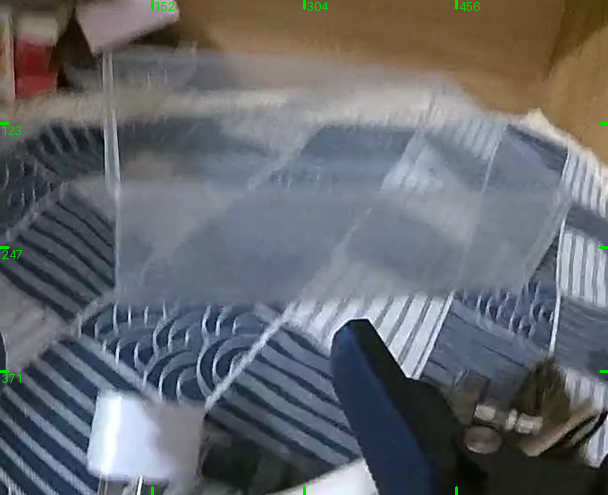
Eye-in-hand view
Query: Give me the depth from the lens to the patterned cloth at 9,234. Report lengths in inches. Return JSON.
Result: {"result_in": 10.4}
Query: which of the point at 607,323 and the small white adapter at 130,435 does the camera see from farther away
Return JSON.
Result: {"result": "point at 607,323"}
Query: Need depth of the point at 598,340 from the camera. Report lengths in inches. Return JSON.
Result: {"result_in": 12.5}
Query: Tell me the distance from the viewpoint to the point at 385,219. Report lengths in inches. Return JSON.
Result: {"result_in": 10.1}
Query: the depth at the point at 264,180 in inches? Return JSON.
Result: {"result_in": 14.5}
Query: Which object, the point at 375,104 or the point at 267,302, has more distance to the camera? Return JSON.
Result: {"result": "point at 375,104"}
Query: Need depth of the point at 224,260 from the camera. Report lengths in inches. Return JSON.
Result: {"result_in": 9.6}
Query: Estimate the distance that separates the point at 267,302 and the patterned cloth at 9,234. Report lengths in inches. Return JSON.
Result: {"result_in": 5.6}
